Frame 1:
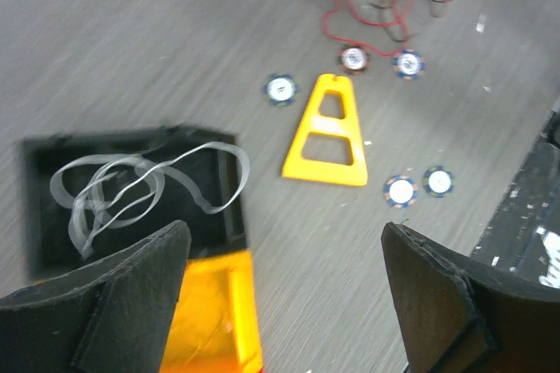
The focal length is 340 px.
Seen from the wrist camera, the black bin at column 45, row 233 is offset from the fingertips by 21 centimeters to the left.
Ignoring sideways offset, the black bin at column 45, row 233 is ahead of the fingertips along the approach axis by 7 centimeters.
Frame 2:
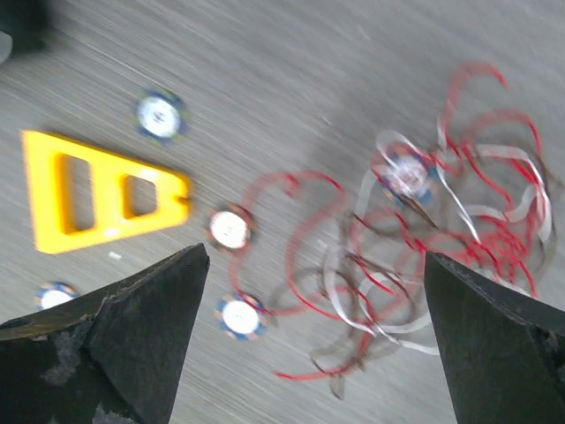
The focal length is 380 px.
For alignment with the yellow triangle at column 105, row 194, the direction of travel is left.
